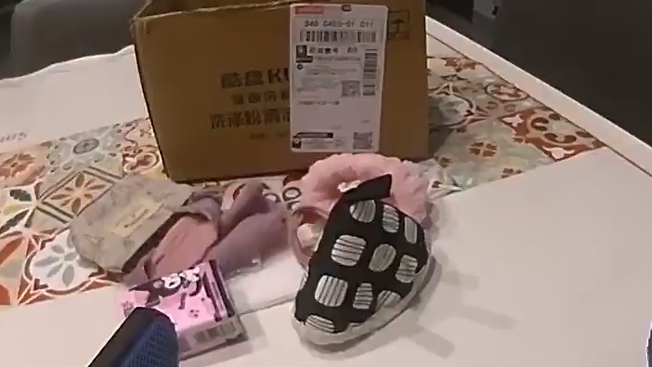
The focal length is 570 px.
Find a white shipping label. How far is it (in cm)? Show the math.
Position in the image: (334, 37)
Endpoints: (290, 77), (382, 78)
Span in the image = √((382 - 290)² + (78 - 77)²) = 92 px
Physical span ≈ 7.3 cm
Depth = focal length × physical span / span in the image = 570 × 7.3 / 92 = 45.2 cm
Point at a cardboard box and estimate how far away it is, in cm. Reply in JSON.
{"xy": [210, 37], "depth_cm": 41.6}
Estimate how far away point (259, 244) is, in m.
0.38
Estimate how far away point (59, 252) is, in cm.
39.2
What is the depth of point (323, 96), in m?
0.45
